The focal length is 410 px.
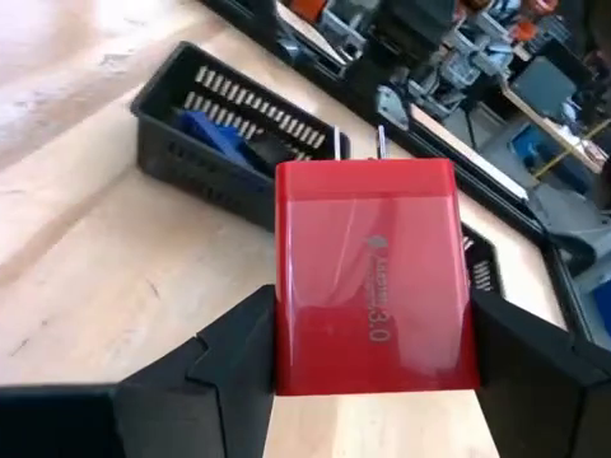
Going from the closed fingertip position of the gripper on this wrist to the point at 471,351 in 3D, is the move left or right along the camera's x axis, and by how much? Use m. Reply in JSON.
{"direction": "right", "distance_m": 0.020}

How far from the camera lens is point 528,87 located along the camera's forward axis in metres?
1.733

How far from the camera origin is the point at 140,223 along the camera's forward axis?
0.254 m

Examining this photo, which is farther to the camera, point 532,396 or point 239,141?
point 239,141

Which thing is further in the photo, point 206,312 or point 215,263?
point 215,263

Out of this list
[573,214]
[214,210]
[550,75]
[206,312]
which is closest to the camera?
[206,312]

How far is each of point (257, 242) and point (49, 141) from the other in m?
0.142

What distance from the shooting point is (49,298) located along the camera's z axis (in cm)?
20.0

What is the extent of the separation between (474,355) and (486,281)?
0.287 meters

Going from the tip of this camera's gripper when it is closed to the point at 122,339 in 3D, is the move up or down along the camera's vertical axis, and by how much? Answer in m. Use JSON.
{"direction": "down", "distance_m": 0.035}

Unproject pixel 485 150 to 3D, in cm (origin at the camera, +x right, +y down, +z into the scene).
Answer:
(100.3, -43.6, 222.2)

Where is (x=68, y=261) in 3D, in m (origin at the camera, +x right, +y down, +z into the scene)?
(-0.121, 0.017, 0.217)

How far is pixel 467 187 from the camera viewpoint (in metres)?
0.563

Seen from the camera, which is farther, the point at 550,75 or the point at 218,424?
the point at 550,75

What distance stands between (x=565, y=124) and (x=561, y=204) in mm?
1697

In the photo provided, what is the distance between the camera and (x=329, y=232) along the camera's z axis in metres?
0.093

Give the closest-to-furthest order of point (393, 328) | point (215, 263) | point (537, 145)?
point (393, 328)
point (215, 263)
point (537, 145)

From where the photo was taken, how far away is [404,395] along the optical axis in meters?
0.278

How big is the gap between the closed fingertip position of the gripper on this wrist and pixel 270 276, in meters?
0.180

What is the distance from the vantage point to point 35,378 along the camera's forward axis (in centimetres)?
17.7

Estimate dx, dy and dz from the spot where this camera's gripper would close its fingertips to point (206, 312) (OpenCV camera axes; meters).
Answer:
(-0.074, 0.029, 0.131)

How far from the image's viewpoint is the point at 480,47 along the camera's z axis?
159.2cm

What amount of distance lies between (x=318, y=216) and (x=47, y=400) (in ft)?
0.216

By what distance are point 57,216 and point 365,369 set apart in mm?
209

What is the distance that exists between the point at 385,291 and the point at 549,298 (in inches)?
20.03

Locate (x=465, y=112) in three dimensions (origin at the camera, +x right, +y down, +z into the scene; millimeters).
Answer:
(1339, -975, 3353)

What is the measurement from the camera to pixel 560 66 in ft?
5.488
